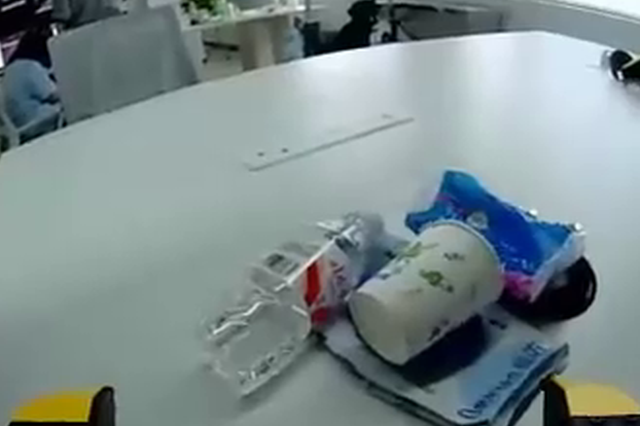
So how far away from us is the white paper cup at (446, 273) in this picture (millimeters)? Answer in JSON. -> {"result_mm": 235}
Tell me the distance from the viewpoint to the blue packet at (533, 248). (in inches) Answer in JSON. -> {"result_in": 11.2}
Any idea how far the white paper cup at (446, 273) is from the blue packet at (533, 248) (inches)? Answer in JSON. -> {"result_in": 4.0}
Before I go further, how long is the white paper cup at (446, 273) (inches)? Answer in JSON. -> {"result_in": 3.9}
